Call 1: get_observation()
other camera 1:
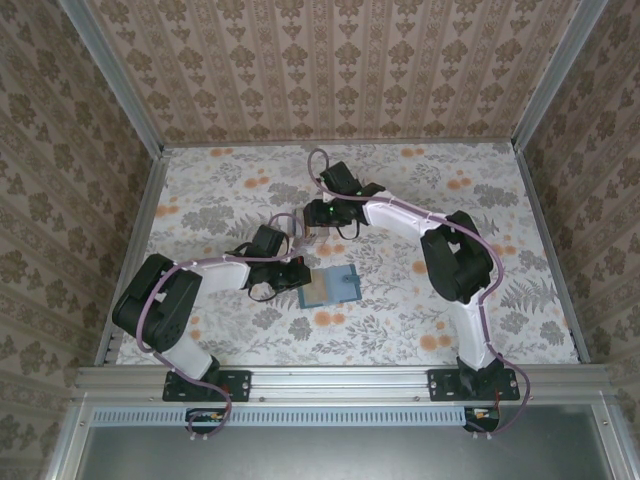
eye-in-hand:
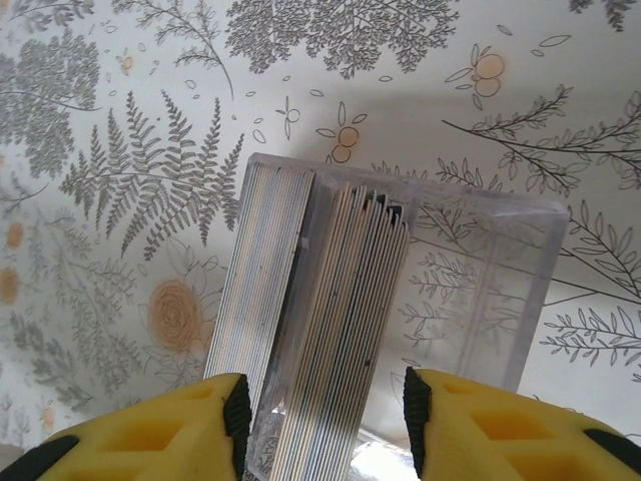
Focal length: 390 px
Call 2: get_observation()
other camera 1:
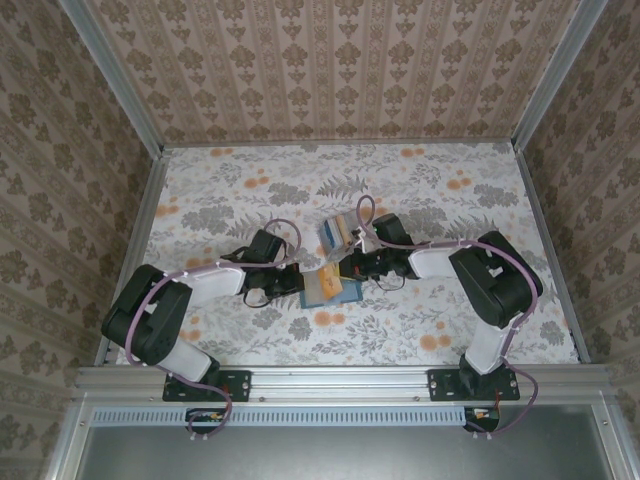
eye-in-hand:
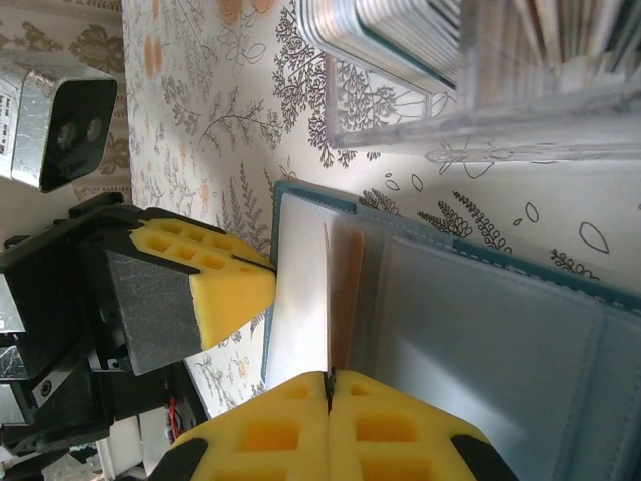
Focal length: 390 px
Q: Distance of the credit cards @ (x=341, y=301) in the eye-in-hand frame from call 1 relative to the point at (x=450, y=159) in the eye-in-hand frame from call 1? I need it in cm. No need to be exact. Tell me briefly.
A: The distance is about 8cm.
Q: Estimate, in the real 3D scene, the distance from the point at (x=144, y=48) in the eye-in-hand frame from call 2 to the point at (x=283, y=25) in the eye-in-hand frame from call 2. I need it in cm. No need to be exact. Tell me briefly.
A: Roughly 29cm.
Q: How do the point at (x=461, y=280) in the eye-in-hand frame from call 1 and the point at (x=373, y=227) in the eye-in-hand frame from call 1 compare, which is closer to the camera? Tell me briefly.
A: Should be the point at (x=373, y=227) in the eye-in-hand frame from call 1.
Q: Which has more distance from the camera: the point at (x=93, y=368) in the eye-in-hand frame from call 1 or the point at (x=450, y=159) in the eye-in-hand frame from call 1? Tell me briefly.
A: I think the point at (x=93, y=368) in the eye-in-hand frame from call 1.
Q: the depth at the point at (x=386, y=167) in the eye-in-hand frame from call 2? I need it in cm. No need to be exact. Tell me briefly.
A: Estimated at 12cm.
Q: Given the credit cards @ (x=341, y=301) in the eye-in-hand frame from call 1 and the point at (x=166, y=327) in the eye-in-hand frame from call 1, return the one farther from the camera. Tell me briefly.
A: The point at (x=166, y=327) in the eye-in-hand frame from call 1 is deeper.
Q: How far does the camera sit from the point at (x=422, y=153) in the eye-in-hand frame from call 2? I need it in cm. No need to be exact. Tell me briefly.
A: 11cm or so.
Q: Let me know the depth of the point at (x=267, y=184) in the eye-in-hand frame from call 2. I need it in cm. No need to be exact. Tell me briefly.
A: The camera is 19cm from the point at (x=267, y=184) in the eye-in-hand frame from call 2.
